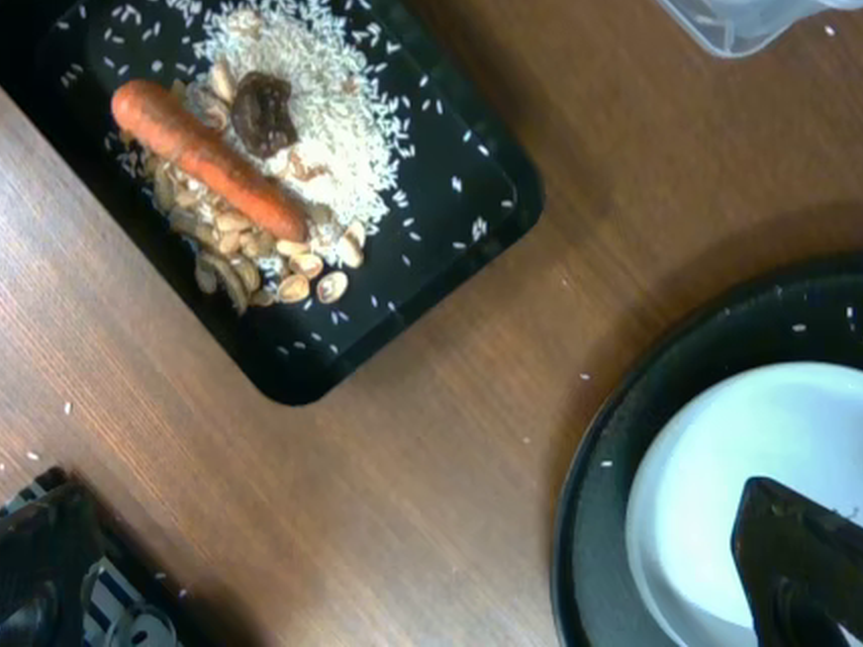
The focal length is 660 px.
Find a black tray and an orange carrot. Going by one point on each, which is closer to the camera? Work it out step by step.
Black tray: pixel (296, 346), depth ~ 38.4 cm
Orange carrot: pixel (152, 114), depth ~ 34.0 cm
Comparison: 34.0 < 38.4
Closer: orange carrot
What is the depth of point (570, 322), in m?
0.380
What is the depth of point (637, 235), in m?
0.374
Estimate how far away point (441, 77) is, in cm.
36.0
